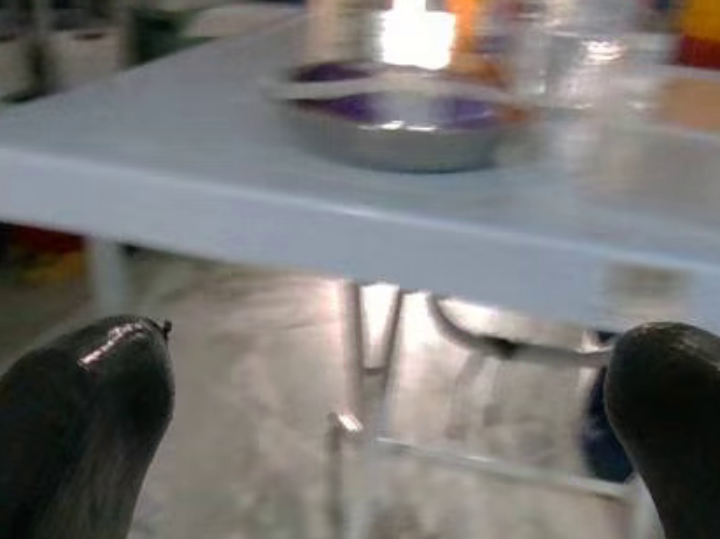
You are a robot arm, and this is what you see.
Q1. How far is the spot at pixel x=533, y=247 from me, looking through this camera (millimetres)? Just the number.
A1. 334

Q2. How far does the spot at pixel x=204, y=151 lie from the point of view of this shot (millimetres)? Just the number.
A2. 408

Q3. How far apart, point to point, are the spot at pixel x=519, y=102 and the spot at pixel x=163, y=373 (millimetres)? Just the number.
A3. 376

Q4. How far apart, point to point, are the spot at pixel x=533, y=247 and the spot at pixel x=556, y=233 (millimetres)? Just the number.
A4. 13

